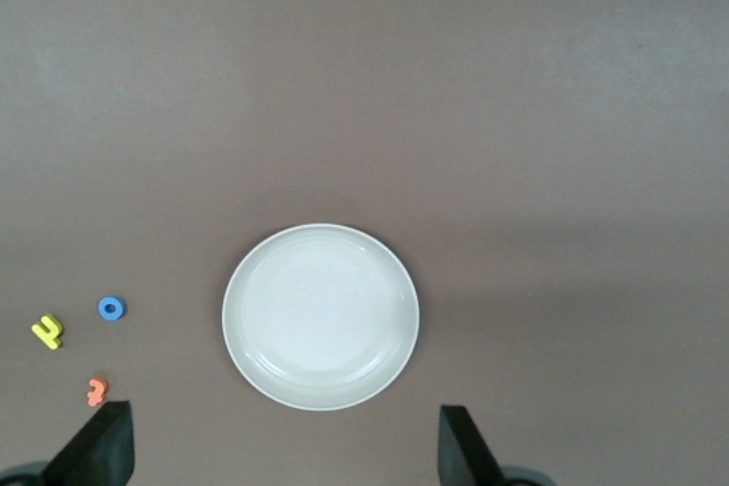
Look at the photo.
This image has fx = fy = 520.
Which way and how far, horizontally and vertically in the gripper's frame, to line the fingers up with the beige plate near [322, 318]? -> right: 12 mm and down: 79 mm
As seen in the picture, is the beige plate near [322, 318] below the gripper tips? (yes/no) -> no
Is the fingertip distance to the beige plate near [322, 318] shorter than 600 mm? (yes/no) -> yes
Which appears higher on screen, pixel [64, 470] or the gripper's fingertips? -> the gripper's fingertips
